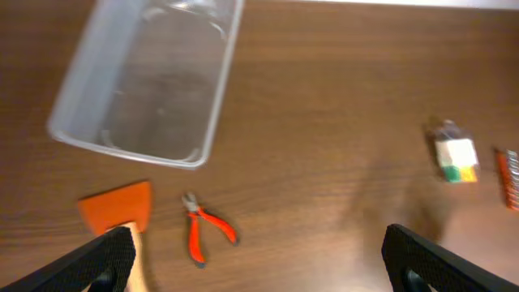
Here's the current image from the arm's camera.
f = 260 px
Operator: If the red-handled pliers near (195, 211) is towed to the right on screen, is it being pulled toward the orange scraper near (117, 208)?
Robot: No.
Operator: Packing a shelf left to right in the order shown in the photo, does the red-handled pliers near (195, 211) go in before or after the orange scraper near (117, 208)?
Robot: After.
